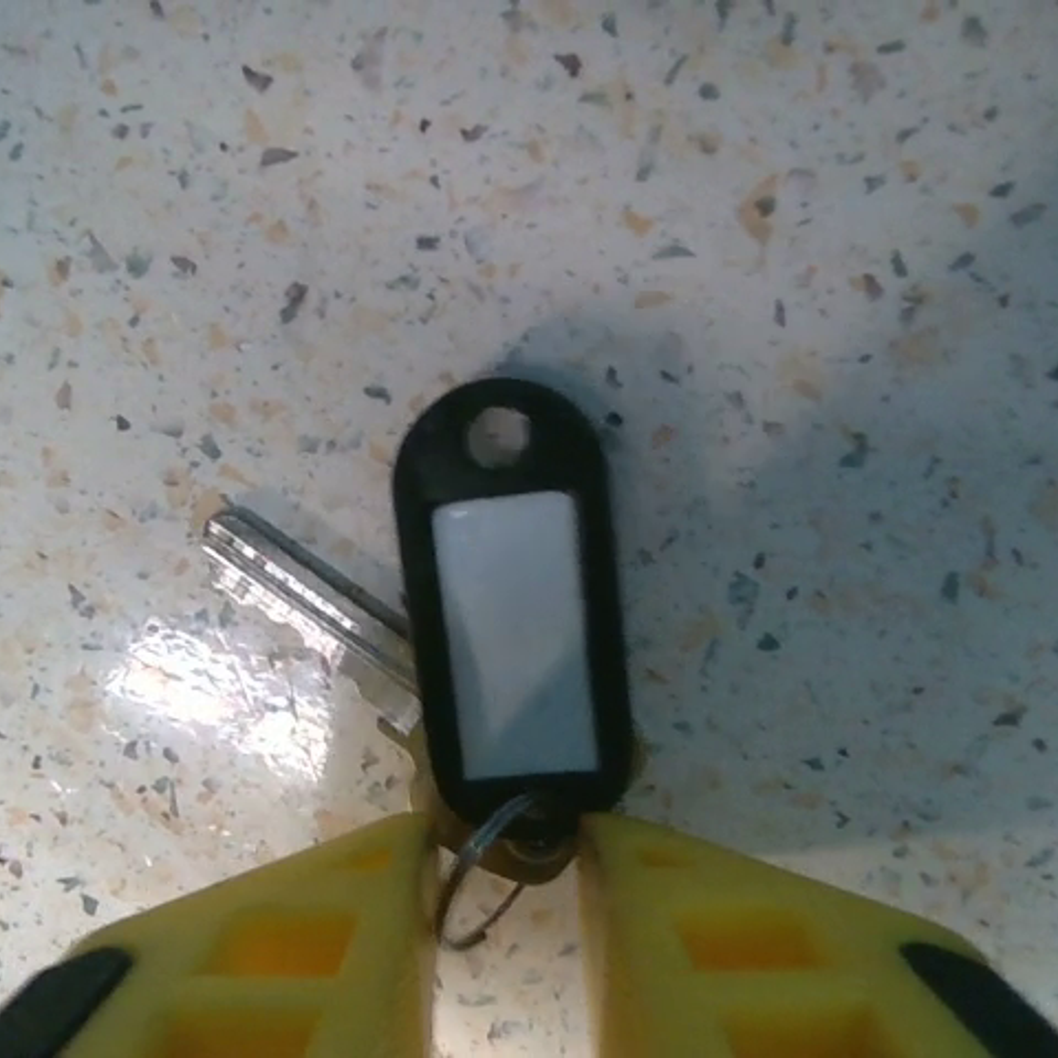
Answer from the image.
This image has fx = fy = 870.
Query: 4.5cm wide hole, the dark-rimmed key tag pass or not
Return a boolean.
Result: true
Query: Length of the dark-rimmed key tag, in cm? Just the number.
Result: 4.8
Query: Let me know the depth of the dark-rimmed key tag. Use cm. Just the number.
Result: 8.6
